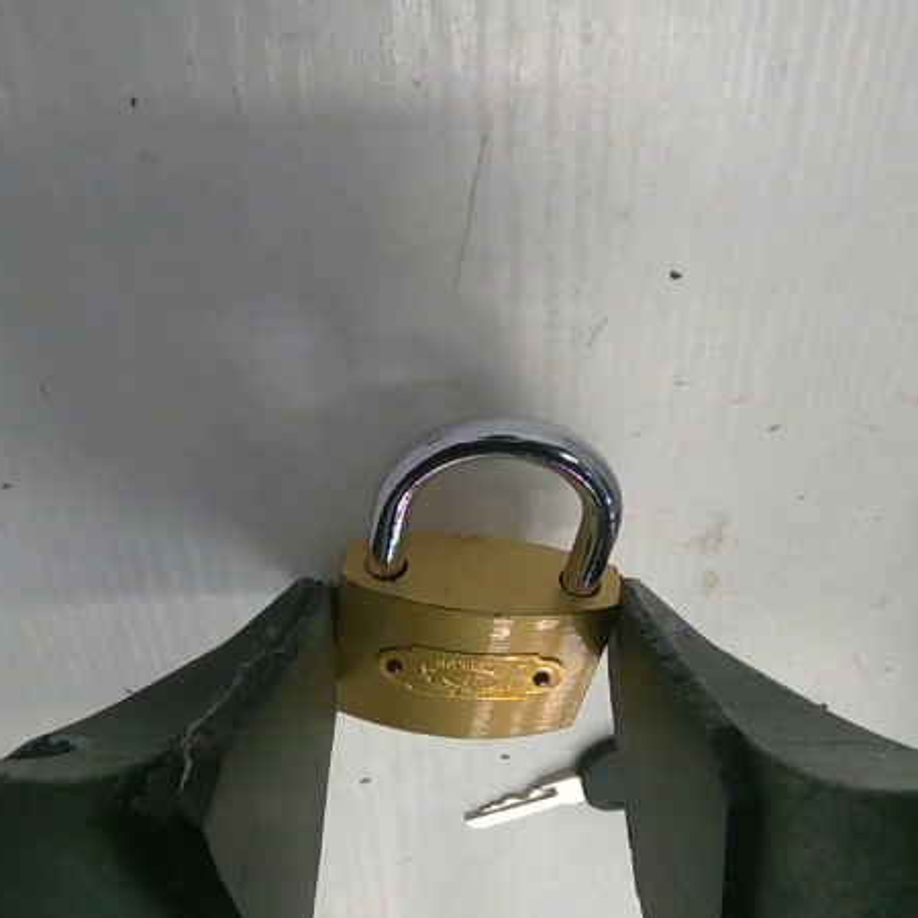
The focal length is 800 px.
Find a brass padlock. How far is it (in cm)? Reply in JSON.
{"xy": [470, 637], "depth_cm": 12.8}
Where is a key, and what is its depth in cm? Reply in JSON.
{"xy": [592, 784], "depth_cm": 20.6}
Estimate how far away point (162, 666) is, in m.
0.16
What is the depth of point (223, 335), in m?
0.12
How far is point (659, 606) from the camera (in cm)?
12.4
